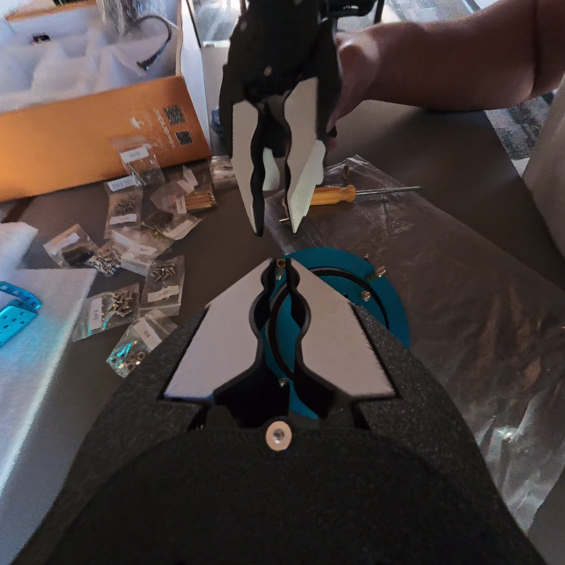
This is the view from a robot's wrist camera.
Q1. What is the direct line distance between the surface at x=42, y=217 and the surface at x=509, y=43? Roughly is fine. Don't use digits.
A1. Fifty-seven centimetres

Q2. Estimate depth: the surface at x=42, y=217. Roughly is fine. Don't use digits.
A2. Twenty-eight centimetres

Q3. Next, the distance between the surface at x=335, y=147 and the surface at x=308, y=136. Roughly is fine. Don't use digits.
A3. Sixteen centimetres

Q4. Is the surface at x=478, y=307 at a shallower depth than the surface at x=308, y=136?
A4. No

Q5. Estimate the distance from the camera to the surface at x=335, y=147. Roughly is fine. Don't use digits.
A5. Thirty centimetres

